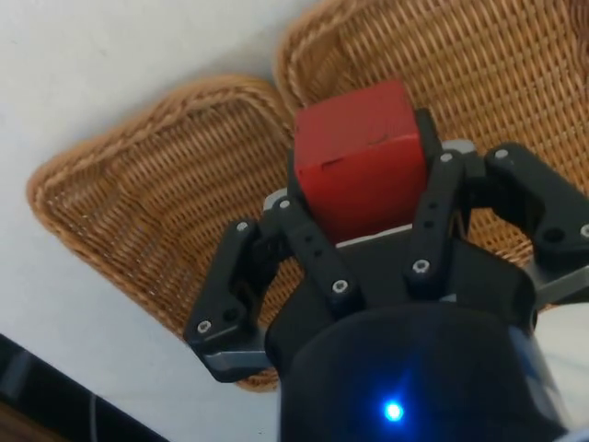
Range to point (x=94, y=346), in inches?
23.9 in

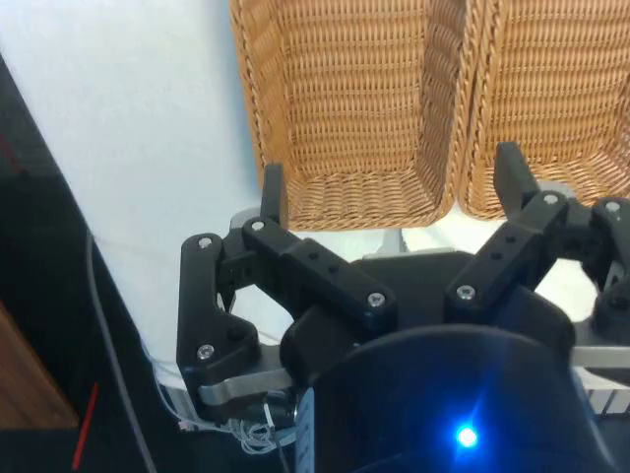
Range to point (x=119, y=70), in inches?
22.9 in

